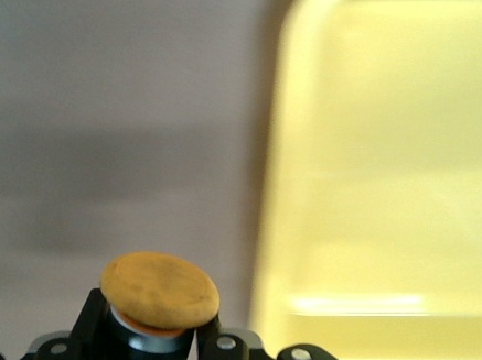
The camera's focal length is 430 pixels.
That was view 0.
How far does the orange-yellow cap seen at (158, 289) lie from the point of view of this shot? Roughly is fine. ~5 inches.
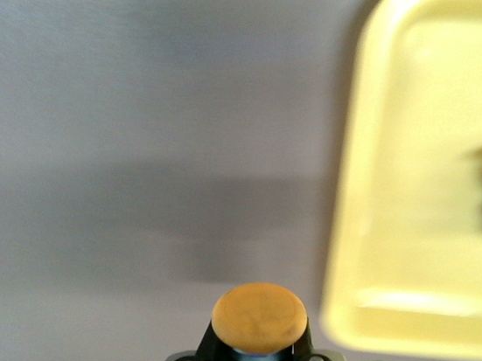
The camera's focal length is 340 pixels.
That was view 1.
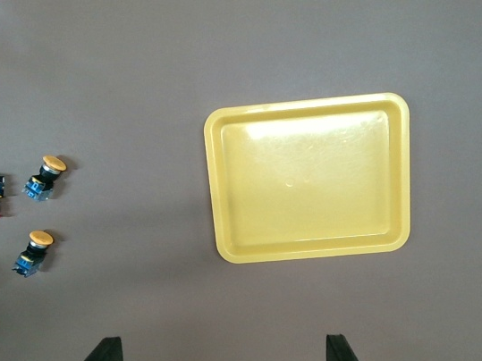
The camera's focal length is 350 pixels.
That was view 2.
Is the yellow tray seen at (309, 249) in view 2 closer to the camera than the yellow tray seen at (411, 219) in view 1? No.
